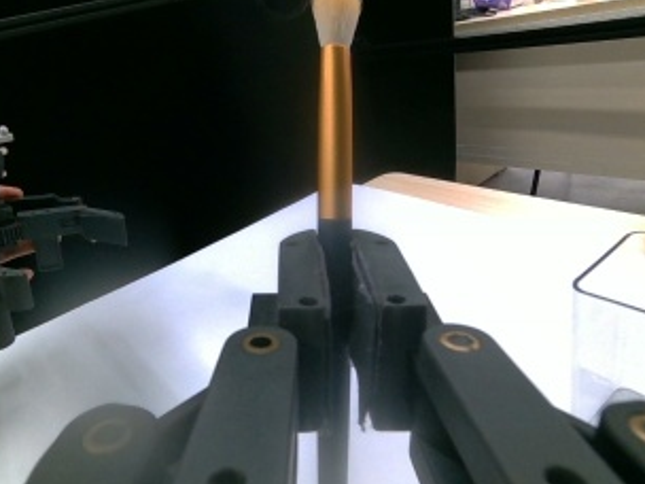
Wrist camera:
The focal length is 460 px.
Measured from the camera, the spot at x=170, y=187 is 1.3 m away.
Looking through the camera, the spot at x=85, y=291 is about 1.2 m away.
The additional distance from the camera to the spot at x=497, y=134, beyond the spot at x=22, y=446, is 1.4 m.
